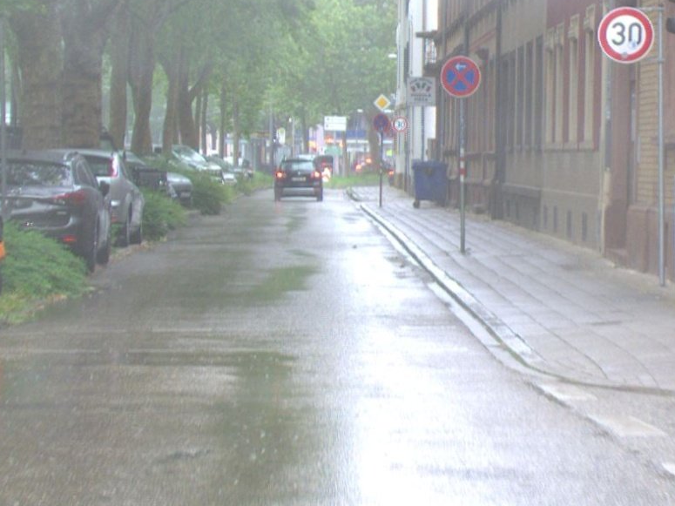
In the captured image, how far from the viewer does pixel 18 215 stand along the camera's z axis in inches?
1156

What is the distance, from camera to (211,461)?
1386 cm

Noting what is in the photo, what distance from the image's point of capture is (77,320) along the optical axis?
2789 centimetres

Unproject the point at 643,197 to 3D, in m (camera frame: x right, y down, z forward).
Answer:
(4.02, -0.73, 39.13)

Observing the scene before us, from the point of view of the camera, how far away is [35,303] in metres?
29.3

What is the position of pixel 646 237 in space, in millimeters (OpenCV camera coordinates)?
(4050, -208, 39089)

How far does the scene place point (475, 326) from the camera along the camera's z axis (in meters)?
26.9

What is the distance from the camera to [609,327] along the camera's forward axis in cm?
2626

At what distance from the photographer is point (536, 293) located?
1262 inches

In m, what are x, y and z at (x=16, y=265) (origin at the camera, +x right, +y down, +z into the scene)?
(-3.15, 0.12, 29.31)

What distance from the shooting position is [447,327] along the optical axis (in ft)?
85.4

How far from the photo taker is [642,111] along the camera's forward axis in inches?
1540
